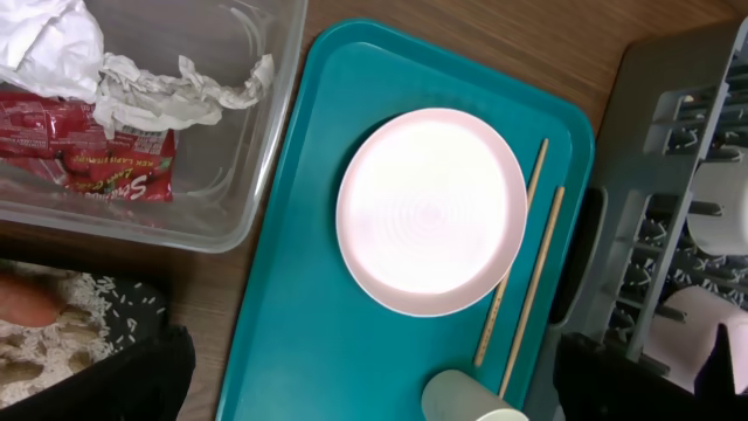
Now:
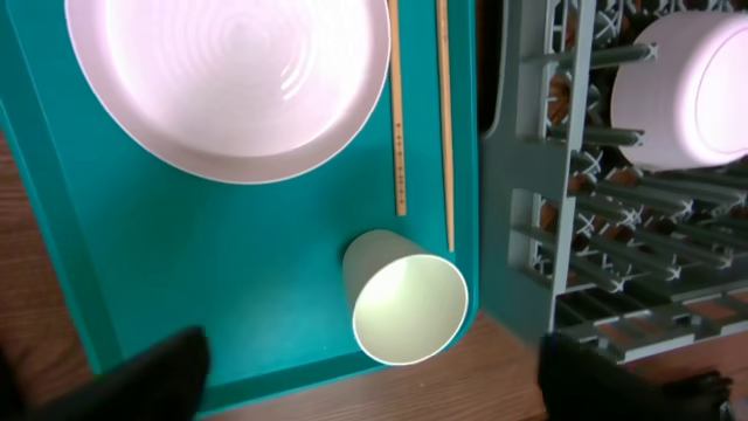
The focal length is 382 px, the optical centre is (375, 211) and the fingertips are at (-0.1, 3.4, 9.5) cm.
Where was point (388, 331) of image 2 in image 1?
out of view
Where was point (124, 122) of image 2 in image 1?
[344, 250]
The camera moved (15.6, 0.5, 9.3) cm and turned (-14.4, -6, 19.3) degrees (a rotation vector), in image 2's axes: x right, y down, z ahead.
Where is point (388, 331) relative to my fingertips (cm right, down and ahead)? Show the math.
Match in image 1: out of view, so can't triangulate
Depth ≈ 26.5 cm
Right of the camera = (x − centre x) × depth ÷ focal length = (388 − 375) × 26.5 ÷ 382 = 0.9 cm
Down from the camera = (y − centre y) × depth ÷ focal length = (331 − 211) × 26.5 ÷ 382 = 8.3 cm
From the fingertips = (right, down, depth) − fingertips = (0.9, 8.3, 26.5) − (-0.1, 3.4, 9.5) = (1.0, 4.9, 17.0) cm
Would closing now pinch that exact spot? no
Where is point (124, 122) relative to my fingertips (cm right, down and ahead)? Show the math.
Match in image 1: (344, 250)
Lens distortion: small
Corrected for the turn = (344, 250) rotated by (14.4, 6, -19.3) degrees = (382, 157)
Disparity in x = 382 − 124 = 258 px
Pixels from centre = 382 − 375 = 7 px
Depth = (focal length × move right − pixels from centre × move ahead) ÷ disparity = (382 × 15.6 − 7 × 9.3) ÷ 258 = (5959.2 − 65.1) ÷ 258 = 5894.1 ÷ 258 = 22.8 cm
Right of the camera ≈ -15.2 cm
Down from the camera ≈ -5.4 cm
From the fingertips = (right, down, depth) − fingertips = (-15.2, -5.4, 22.8) − (-0.1, 3.4, 9.5) = (-15.1, -8.8, 13.3) cm
Would closing now pinch that exact spot? no
